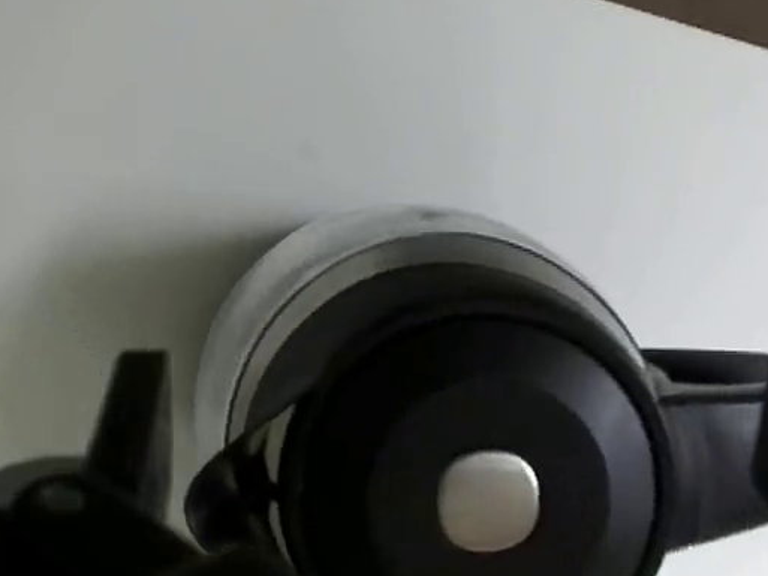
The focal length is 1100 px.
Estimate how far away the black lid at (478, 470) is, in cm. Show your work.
Real size ~ 9.8 cm
Endpoints: (280, 469), (657, 472)
Size in the image = sqrt((657 - 280)**2 + (472 - 469)**2) = 377 px
Depth = focal length * real size / size in the image = 1100 * 9.8 / 377 = 28.6 cm
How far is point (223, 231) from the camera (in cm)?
49.8
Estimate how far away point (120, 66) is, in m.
0.495
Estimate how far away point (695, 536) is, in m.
0.293
